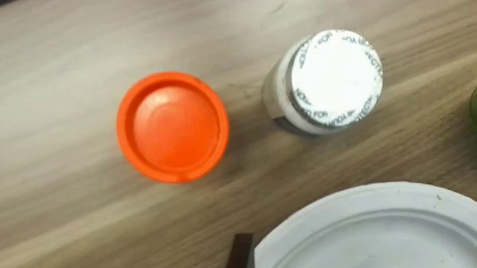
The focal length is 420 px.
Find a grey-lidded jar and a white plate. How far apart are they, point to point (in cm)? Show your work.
Grey-lidded jar: at (321, 91), depth: about 17.5 cm
White plate: at (367, 260), depth: about 27.6 cm
Difference across the image: about 9.5 cm
Depth difference = 27.6 - 17.5 = 10.1 cm
Total distance = sqrt(difference across the image^2 + depth difference^2) = sqrt(9.5^2 + 10.1^2) = 13.9 cm
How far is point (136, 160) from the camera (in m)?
0.194
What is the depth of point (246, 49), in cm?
24.9
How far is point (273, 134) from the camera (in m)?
0.258
